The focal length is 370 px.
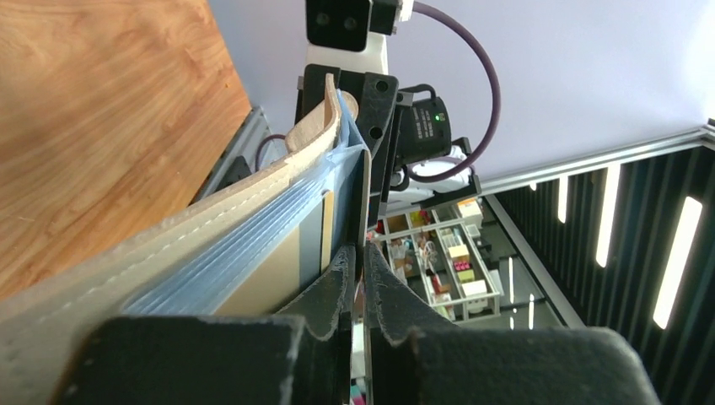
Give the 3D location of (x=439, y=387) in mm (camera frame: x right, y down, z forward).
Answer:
(7, 17, 33)

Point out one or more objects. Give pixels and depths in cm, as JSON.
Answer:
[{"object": "tan credit card", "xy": [271, 283], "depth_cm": 9.8}]

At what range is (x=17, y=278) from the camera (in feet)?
0.664

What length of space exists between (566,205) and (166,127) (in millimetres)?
4127

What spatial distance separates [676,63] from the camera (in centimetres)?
71.2

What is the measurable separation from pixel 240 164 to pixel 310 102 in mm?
343

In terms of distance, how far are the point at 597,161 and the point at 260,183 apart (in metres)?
0.920

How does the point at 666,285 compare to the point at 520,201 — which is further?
the point at 520,201

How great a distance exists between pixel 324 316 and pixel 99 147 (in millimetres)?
296

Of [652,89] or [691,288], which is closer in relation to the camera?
[652,89]

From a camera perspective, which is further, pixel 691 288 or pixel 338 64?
pixel 691 288

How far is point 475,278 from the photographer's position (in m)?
4.327

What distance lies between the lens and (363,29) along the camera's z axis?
0.781ft

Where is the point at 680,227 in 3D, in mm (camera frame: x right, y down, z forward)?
(2127, 141, 2417)

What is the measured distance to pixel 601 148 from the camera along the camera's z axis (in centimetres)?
81.3

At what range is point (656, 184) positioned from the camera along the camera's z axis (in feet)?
8.532

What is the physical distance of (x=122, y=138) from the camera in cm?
31.2

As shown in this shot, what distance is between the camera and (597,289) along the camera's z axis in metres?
3.618
